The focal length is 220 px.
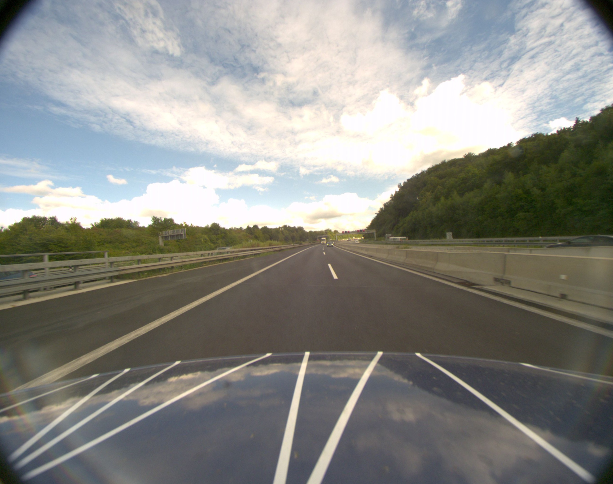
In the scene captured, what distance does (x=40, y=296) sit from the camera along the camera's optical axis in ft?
24.1

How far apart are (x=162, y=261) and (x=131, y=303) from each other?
21.2 ft

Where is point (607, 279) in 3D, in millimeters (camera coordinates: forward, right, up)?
(3941, 5495, -637)

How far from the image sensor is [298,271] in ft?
39.7

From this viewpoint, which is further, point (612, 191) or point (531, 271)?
point (612, 191)

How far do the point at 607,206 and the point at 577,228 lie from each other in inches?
190

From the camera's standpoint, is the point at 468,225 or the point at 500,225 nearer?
the point at 500,225

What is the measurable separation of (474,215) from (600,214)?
24.9 meters

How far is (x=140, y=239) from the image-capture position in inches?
2256

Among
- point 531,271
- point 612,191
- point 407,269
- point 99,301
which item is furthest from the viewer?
point 612,191

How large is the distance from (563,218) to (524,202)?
7.24 metres

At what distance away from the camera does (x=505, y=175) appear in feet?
167

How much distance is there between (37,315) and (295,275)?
822 centimetres

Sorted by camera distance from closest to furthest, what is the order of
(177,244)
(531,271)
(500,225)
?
(531,271) → (500,225) → (177,244)

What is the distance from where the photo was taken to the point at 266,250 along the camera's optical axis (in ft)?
98.3

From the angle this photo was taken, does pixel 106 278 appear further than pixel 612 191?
No

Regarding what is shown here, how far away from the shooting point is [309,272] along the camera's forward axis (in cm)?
1139

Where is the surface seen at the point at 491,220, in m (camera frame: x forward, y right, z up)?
(48.75, 41.62, 5.43)

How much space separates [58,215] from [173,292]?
190 ft

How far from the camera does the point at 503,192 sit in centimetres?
4793

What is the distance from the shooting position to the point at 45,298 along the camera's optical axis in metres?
7.07

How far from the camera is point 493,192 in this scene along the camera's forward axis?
49.6 metres

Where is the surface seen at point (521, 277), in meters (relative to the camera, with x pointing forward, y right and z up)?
(5.61, 5.57, -0.86)
